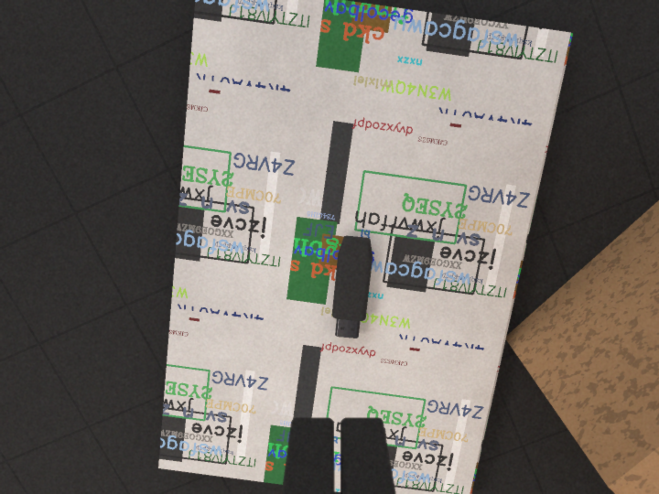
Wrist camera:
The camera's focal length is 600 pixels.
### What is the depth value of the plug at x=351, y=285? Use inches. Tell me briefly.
The camera is separated from the plug at x=351, y=285 by 8.0 in.

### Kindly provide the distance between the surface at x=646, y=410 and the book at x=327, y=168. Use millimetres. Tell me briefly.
A string stretched from the surface at x=646, y=410 to the book at x=327, y=168 would measure 115 mm.

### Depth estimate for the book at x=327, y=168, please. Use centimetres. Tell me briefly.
The distance from the camera to the book at x=327, y=168 is 20.0 cm.

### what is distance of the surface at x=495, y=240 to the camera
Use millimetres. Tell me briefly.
The distance from the camera to the surface at x=495, y=240 is 205 mm.

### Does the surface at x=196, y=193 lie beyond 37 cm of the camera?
No.

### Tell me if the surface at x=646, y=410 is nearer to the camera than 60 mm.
No.

